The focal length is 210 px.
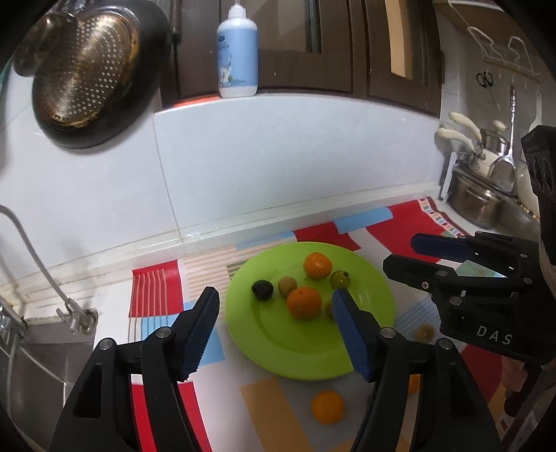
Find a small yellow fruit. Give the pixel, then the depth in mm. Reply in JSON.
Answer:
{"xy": [424, 332], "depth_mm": 191}

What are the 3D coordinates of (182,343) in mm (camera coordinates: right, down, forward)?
(-37, 42, 71)

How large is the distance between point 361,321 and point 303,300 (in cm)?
15.6

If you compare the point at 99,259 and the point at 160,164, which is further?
the point at 99,259

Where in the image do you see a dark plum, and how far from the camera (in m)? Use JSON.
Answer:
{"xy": [261, 289], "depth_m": 0.264}

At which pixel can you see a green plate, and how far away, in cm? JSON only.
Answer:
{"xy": [278, 344], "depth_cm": 21.8}

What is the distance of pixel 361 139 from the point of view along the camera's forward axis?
0.346 metres

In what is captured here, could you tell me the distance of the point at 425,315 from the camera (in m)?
0.233

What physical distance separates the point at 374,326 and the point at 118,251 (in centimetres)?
37.5

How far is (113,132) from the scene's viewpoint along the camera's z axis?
0.630 feet

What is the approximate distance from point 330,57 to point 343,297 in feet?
1.402

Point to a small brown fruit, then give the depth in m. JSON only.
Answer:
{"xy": [287, 285], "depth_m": 0.269}

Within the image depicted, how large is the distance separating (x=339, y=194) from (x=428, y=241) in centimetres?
27.2

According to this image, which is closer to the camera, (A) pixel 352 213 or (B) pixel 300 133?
(B) pixel 300 133

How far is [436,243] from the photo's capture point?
0.137m

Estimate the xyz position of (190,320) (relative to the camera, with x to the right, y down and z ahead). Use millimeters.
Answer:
(-38, 38, 85)

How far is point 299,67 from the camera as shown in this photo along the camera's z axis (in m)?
0.294

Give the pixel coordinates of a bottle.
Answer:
(237, 51)

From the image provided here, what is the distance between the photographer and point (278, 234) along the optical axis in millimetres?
370

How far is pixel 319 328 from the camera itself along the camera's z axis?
0.236 meters

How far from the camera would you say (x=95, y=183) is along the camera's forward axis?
22.3cm

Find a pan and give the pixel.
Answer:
(93,69)

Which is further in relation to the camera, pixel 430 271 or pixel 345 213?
pixel 345 213
